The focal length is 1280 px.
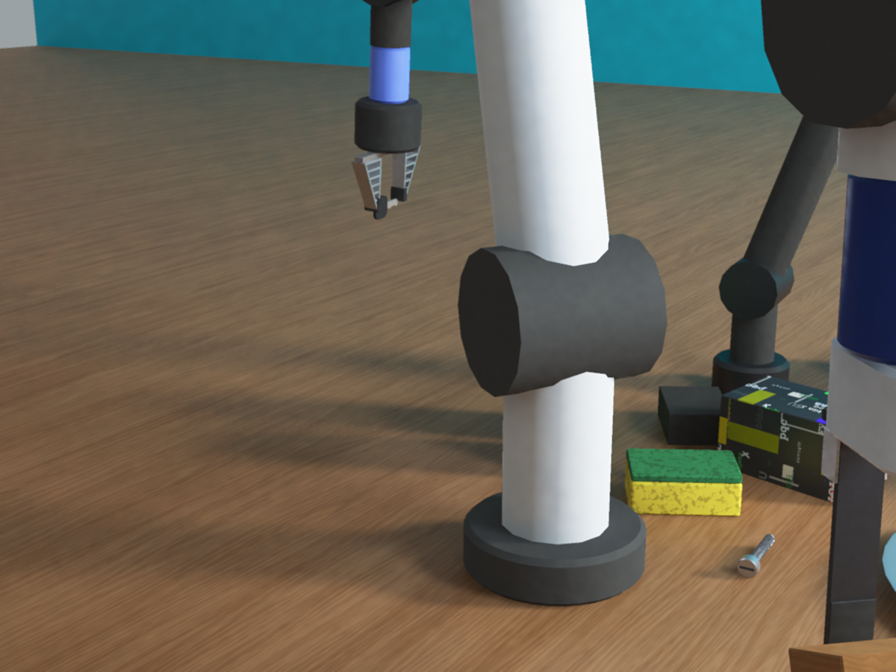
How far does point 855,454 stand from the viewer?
0.611 metres

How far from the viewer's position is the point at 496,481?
1061 millimetres

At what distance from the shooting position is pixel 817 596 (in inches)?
34.41

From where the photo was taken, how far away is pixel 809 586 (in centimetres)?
88.8

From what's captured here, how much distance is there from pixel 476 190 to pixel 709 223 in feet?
1.537

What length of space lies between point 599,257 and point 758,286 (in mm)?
421

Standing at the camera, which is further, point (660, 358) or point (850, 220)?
point (660, 358)

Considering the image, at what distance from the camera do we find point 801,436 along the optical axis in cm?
102.7

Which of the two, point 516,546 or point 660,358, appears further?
point 660,358

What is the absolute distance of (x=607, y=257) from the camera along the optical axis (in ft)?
2.754

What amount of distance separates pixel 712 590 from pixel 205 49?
4.531 metres

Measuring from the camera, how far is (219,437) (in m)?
1.157

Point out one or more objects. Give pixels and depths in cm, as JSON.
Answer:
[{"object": "bolt", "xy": [753, 560], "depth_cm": 89.5}, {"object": "sponge", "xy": [683, 482], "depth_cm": 99.0}]

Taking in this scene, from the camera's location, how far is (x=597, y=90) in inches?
152.56

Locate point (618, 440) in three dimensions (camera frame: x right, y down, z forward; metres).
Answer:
(0.153, 0.094, 1.149)

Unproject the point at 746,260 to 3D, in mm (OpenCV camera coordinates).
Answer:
(284, -71, 1215)

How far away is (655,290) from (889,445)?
316 mm

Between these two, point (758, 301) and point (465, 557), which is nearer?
point (465, 557)
